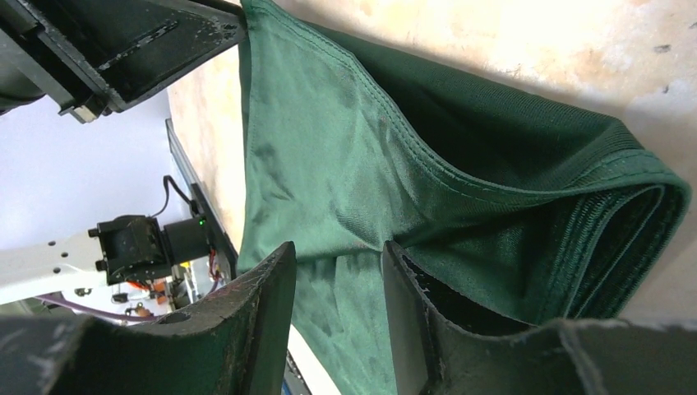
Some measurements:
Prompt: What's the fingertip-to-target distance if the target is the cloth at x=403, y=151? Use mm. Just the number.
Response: 49

